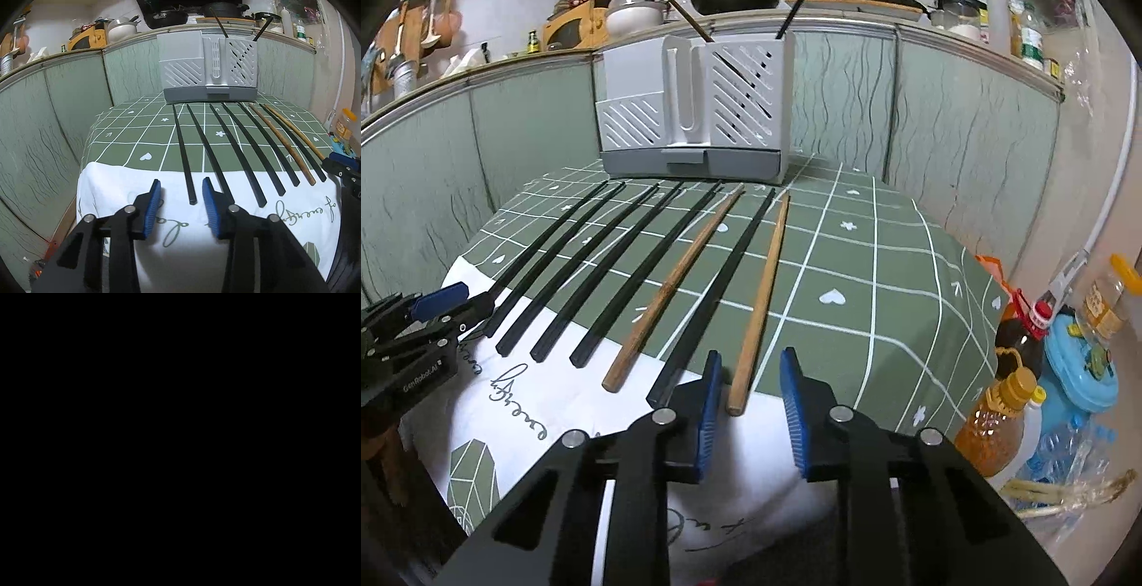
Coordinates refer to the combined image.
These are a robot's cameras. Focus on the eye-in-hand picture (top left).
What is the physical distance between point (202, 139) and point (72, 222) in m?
0.78

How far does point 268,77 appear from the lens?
22.12 inches

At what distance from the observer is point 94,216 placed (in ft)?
0.21

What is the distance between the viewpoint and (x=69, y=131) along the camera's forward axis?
52.0cm

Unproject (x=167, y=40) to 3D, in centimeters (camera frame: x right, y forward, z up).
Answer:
(-3.2, 25.0, 25.9)

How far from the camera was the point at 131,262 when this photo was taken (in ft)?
0.14

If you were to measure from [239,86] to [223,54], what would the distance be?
8.9cm

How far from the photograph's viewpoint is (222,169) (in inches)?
5.60

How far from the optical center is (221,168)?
0.476 feet

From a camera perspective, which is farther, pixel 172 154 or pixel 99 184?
pixel 172 154

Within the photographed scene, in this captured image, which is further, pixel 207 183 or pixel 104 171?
pixel 104 171

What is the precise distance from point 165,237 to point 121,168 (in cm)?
10.6

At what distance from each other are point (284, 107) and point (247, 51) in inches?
6.94

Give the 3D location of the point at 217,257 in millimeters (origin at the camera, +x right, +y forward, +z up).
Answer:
(25, 70, -72)

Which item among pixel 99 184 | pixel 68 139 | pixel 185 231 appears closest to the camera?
pixel 185 231

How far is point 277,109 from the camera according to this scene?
27.5 centimetres

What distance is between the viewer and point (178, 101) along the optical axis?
1.055ft
